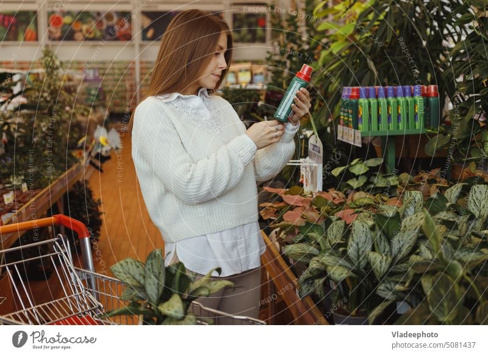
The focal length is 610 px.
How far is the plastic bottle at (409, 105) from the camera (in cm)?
277.5
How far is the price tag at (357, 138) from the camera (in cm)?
266.4
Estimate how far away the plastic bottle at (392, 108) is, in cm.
275.2
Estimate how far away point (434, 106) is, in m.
2.799
